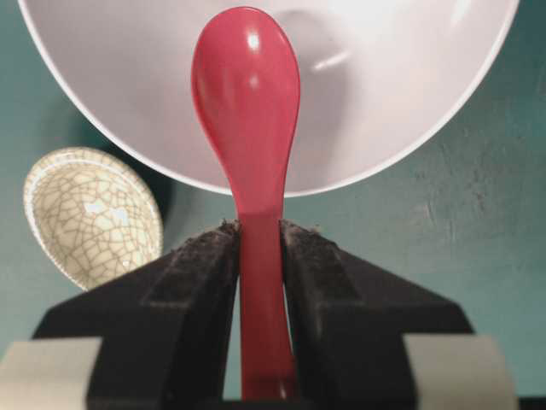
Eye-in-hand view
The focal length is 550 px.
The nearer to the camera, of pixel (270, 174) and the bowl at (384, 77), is pixel (270, 174).
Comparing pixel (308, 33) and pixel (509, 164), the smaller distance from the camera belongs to pixel (308, 33).
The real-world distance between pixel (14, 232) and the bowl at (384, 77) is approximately 21.7 cm.
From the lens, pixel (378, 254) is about 29.6 cm away.
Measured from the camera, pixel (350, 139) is 19.8 cm away.
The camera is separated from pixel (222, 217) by 29.1 cm.
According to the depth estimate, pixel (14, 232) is 30.4 cm from the camera.
